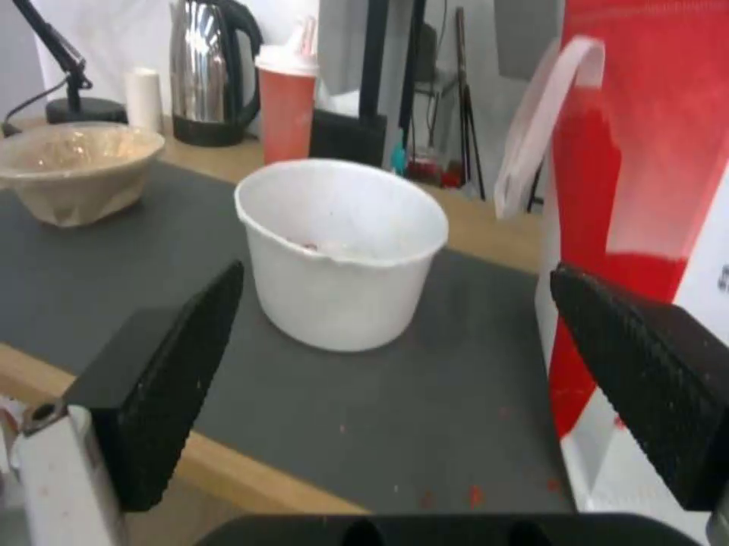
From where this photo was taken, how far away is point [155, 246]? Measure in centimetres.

That's 47.2cm.

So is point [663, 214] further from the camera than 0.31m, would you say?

No

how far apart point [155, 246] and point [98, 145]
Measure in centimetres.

Estimated: 20.6cm.

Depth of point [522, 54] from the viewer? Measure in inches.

66.1in from the camera.

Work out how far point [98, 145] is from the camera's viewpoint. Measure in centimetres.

About 56.2cm.

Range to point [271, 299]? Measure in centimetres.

It's roughly 37.2cm from the lens.

